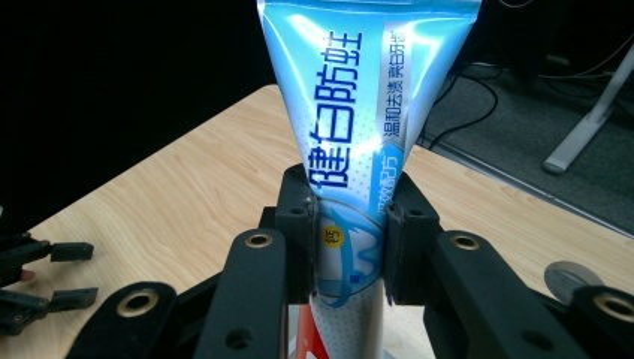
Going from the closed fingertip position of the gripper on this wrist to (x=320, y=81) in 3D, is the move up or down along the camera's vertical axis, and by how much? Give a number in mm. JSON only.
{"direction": "up", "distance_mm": 31}

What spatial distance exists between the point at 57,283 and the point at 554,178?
144.7 cm

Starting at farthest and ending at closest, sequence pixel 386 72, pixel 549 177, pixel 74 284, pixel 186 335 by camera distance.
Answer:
pixel 549 177, pixel 74 284, pixel 386 72, pixel 186 335

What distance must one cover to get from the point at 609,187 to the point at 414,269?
4.817ft

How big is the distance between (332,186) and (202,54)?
0.844m

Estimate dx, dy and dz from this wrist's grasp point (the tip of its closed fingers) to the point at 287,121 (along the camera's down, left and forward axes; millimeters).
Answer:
(-102, 56, 430)

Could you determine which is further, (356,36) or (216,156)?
(216,156)

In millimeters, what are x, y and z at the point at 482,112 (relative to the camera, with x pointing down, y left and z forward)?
(-309, -772, 1508)

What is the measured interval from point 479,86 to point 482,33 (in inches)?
10.80

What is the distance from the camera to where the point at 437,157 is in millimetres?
438

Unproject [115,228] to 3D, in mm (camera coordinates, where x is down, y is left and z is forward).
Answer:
(65, 267, 430)

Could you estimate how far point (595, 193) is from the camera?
1.133 m

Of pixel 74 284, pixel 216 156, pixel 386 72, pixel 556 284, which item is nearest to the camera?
pixel 386 72

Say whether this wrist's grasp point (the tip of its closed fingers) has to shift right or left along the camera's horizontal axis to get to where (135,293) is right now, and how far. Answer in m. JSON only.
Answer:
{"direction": "left", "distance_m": 0.042}

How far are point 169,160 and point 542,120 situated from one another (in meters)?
1.544

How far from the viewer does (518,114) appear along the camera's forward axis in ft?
4.818

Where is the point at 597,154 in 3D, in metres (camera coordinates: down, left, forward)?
(-0.095, -1.088, 1.249)

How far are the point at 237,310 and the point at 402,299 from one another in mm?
46

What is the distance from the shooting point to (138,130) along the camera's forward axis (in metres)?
0.761

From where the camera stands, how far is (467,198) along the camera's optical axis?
1.270ft

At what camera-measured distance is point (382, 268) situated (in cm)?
9.0

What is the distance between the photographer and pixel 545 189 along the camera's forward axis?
3.845 ft

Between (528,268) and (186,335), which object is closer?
(186,335)

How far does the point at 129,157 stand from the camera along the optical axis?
28.33 inches

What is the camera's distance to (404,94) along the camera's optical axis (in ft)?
0.268

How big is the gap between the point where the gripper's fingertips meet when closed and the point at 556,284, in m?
0.310

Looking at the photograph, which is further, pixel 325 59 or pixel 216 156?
pixel 216 156
